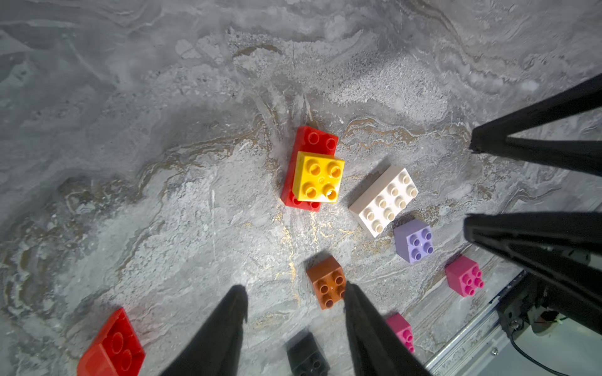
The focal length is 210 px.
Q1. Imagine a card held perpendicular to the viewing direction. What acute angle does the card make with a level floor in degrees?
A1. about 22 degrees

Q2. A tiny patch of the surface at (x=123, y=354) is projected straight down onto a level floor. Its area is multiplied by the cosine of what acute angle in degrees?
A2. about 86 degrees

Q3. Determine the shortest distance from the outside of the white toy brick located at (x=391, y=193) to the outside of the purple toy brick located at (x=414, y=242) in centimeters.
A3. about 3.0 centimeters

